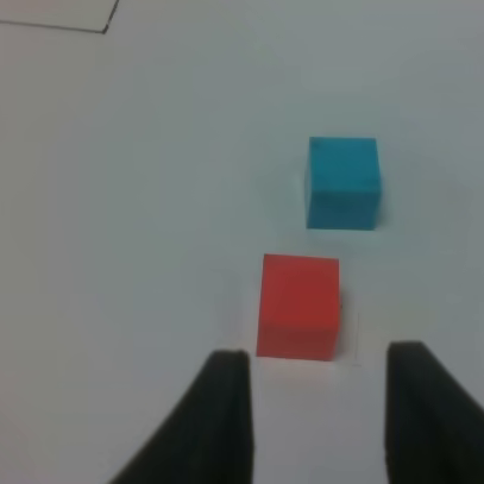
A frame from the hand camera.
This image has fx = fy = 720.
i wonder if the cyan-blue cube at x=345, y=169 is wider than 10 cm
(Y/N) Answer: N
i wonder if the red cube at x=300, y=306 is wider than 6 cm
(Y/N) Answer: N
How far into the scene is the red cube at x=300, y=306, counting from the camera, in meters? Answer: 0.363 m, roughly.
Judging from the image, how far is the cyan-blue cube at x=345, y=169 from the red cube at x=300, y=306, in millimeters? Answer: About 93 mm, straight-line.
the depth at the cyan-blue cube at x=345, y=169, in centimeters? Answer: Maybe 41.6 cm.
